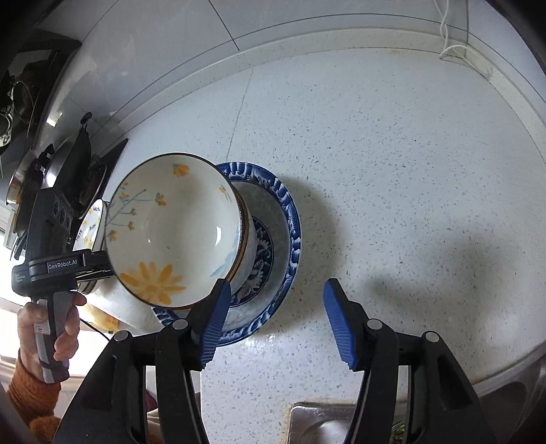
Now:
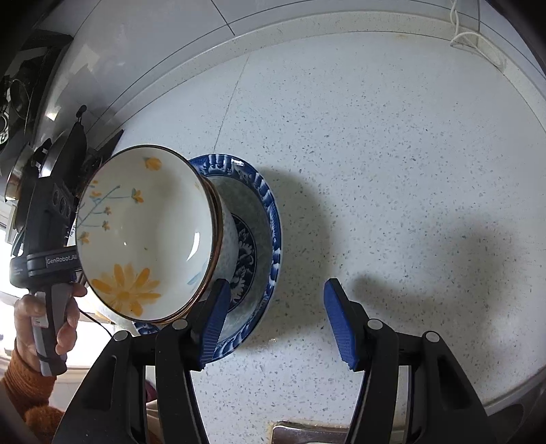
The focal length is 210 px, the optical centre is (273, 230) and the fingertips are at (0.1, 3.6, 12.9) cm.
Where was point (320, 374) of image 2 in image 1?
[332, 352]
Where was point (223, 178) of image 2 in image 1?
[242, 184]
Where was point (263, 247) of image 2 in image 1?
[280, 241]
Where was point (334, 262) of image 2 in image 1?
[340, 253]
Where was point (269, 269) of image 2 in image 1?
[287, 259]
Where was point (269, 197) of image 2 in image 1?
[287, 198]
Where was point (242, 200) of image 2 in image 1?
[259, 202]
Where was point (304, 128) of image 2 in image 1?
[309, 141]
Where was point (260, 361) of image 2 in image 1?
[278, 345]
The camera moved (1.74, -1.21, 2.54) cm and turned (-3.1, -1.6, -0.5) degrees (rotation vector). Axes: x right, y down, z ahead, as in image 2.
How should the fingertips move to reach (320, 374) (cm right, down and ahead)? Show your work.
Match in image 1: (332, 352)
Lens distortion: too large to triangulate
Depth by eye ≈ 11.8 cm
Right of the camera ≈ 3.2 cm
Down from the camera ≈ 10.0 cm
Offset = (right, down, depth) − fingertips = (3.2, 10.0, 11.8) − (0.1, 3.6, 12.9) = (3.1, 6.4, -1.1) cm
Is that point where the fingertips would close? no
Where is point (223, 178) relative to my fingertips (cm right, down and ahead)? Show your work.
Match in image 1: (242, 184)
Lens distortion: small
Corrected for the turn = (242, 184) rotated by (3.1, 1.6, 0.5) degrees = (248, 172)
Shift in x = 248 − 223 = 25 px
Pixels from centre = 248 − 273 = -25 px
Depth = (focal length × move right − pixels from centre × move ahead) ÷ shift = (210 × 1.74 − (-25) × 2.54) ÷ 25 = (365.4 − (-63.5)) ÷ 25 = 428.9 ÷ 25 = 17.2 cm
Right of the camera ≈ -4.3 cm
Down from the camera ≈ -4.4 cm
Offset = (right, down, depth) − fingertips = (-4.3, -4.4, 17.2) − (0.1, 3.6, 12.9) = (-4.4, -8.0, 4.3) cm
Is that point where the fingertips would close? no
